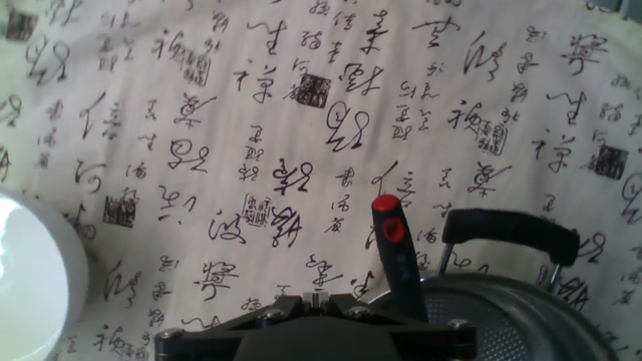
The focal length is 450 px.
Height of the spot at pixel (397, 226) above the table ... 6 in
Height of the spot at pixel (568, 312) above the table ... 4 in
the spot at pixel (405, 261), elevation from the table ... 6 in
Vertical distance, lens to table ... 18 in
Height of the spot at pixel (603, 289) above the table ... 0 in
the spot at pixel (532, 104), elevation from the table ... 0 in
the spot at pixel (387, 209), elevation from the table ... 6 in
